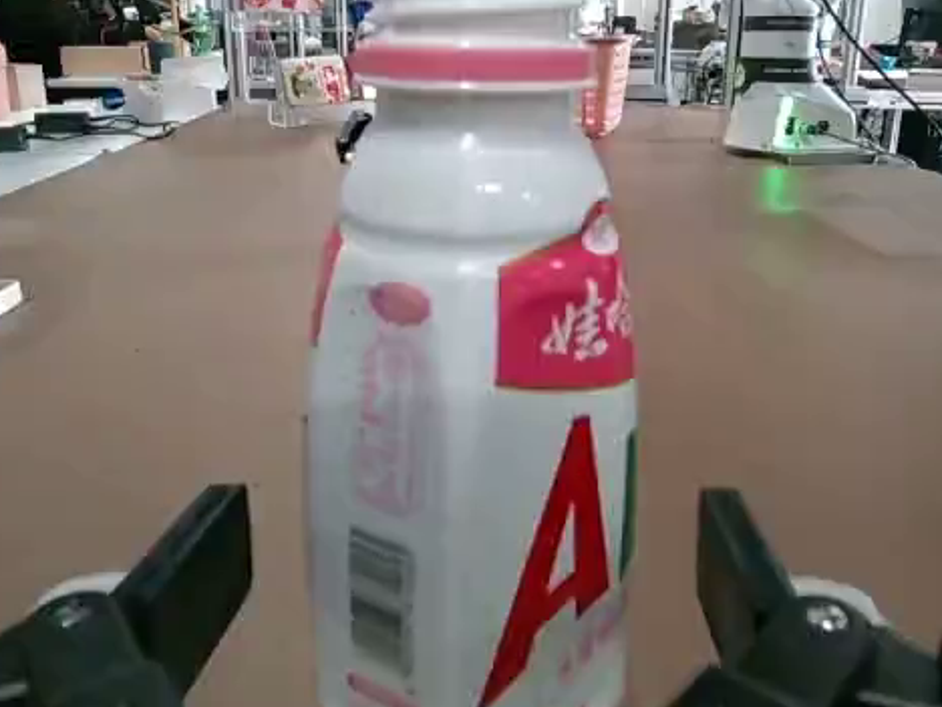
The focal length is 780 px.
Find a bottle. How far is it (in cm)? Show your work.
Pixel: (469, 409)
Endpoints: (312, 344), (633, 344)
Size in the image = 633 − 312 = 321 px
Real size ≈ 5.4 cm
Depth = focal length × real size / size in the image = 780 × 5.4 / 321 = 13.1 cm
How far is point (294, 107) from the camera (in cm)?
140.8
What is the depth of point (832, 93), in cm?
120.8
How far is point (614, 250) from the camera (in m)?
0.133
